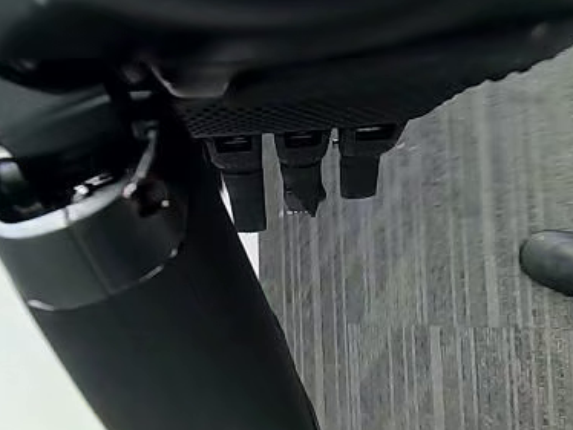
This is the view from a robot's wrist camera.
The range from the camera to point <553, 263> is 23 inches.
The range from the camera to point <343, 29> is 2 inches.
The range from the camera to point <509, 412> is 23 inches.
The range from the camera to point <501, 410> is 23 inches.
